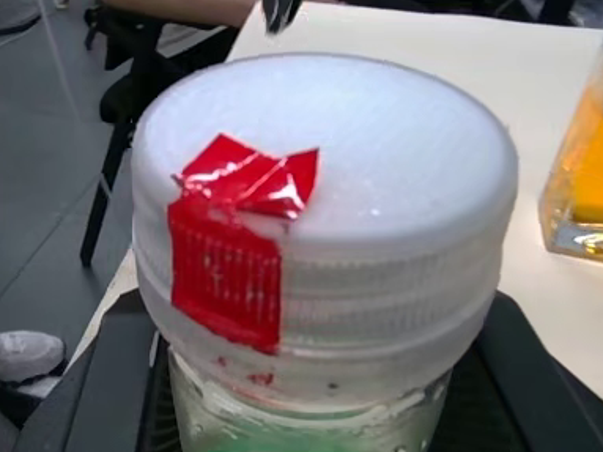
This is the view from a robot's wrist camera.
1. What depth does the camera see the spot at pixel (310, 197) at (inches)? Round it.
Somewhere near 2 inches.
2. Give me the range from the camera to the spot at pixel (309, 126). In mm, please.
Roughly 63 millimetres from the viewpoint.
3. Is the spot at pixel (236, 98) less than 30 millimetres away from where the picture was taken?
nope
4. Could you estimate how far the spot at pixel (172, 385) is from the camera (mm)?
Approximately 69 millimetres.
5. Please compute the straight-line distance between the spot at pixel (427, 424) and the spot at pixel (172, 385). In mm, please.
About 30 millimetres apart.
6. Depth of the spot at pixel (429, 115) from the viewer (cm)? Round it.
7 centimetres.
